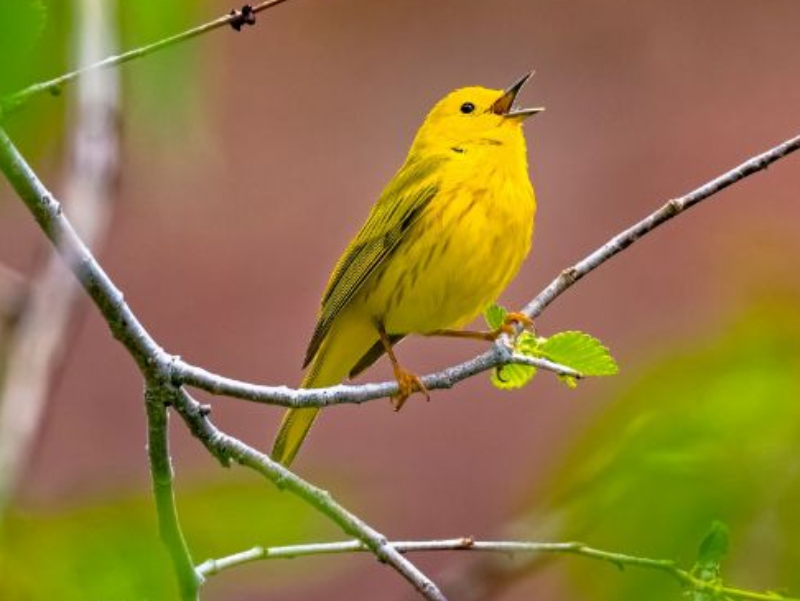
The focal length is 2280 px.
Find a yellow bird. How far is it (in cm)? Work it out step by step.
Pixel: (427, 247)
Endpoints: (285, 465), (532, 73)
Size in pixels = √((532 - 285)² + (465 - 73)²) = 463 px
Real size ≈ 11.3 cm
Distance = focal length · real size / size in pixels = 2280 · 11.3 / 463 = 55.6 cm
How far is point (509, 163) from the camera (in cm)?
56.4
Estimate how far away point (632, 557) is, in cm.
30.8
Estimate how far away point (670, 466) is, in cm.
30.8
